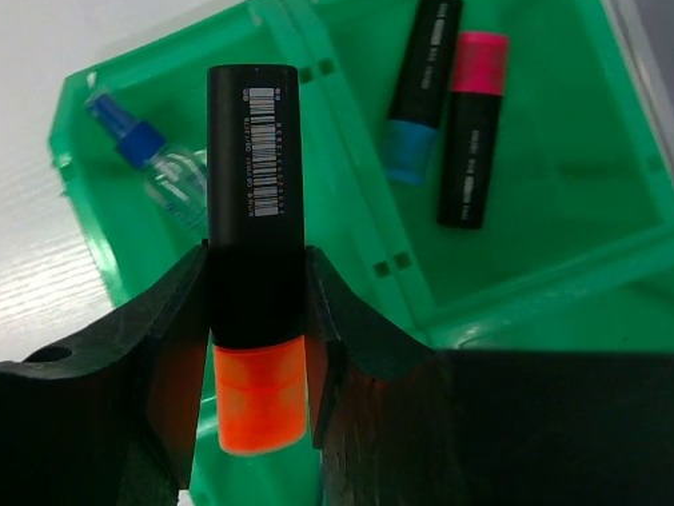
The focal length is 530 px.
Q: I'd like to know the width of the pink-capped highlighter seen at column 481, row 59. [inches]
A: 1.0 inches
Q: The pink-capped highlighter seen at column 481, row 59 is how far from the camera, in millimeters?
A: 277 millimeters
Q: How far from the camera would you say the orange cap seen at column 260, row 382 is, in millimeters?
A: 140 millimeters
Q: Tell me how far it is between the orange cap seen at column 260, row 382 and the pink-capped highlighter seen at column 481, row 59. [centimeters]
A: 21.5 centimeters
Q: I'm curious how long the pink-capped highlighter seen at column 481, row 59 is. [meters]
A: 0.105 meters
